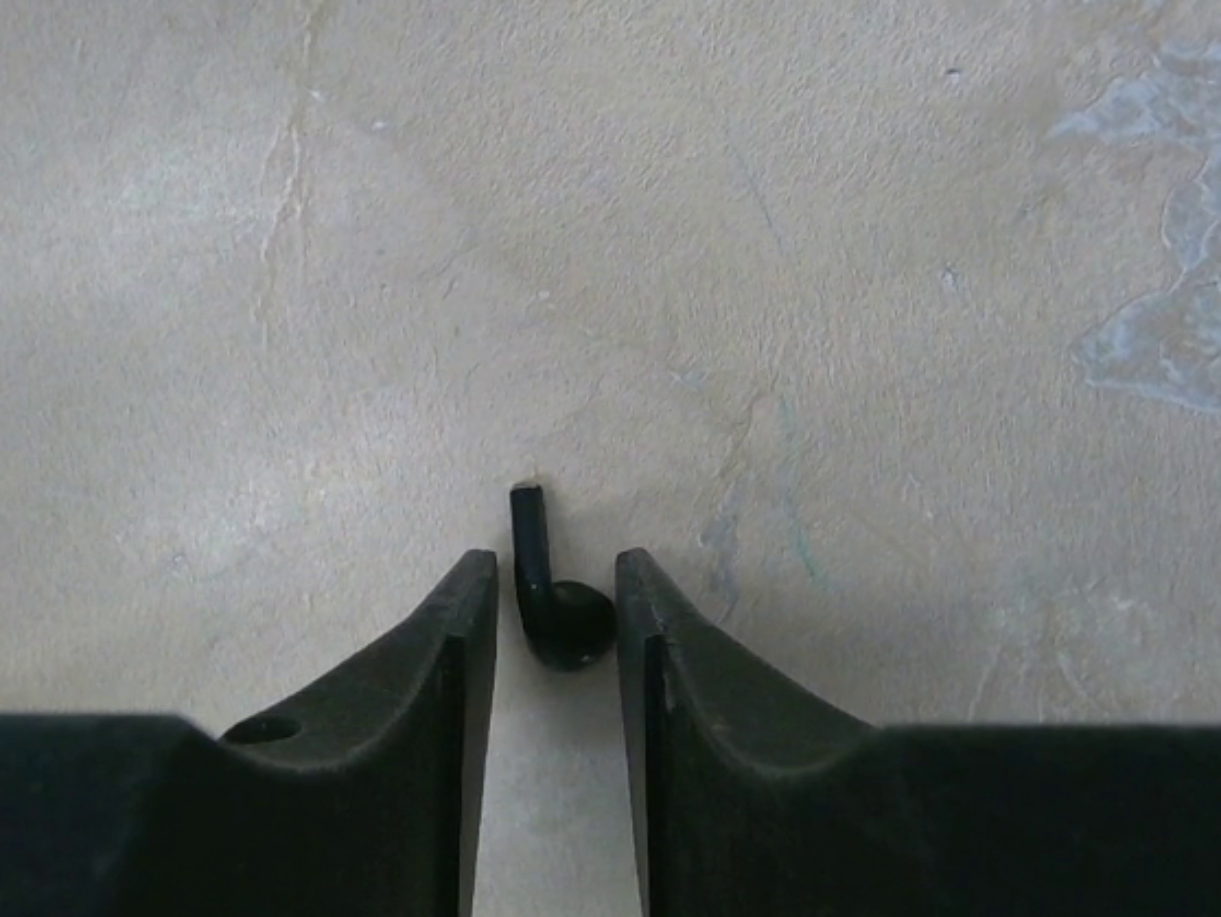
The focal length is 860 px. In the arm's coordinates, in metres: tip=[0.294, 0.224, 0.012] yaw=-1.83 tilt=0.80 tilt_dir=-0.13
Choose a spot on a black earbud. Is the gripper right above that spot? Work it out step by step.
Black earbud: at (565, 616)
Spot straight below the gripper: (559, 567)
Gap right in the image ≈ 0.001 m
Gap up in the image ≈ -0.008 m
Image right, in the arm's axes = (cos(yaw), sin(yaw)) = (cos(-1.83), sin(-1.83)) = (-0.256, -0.967)
Image up, in the arm's axes = (-sin(yaw), cos(yaw)) = (0.967, -0.256)
Move = gap right * image right + gap up * image up = 0.001 * (-0.256, -0.967) + (-0.008) * (0.967, -0.256) = (-0.008, 0.001) m
Goal = tip + move = (0.294, 0.224) + (-0.008, 0.001) = (0.286, 0.225) m
Length of the move = sqrt((-0.008)^2 + 0.001^2) = 0.008 m
Lined up (within 0.02 m)? 0.008 < 0.02, so yes
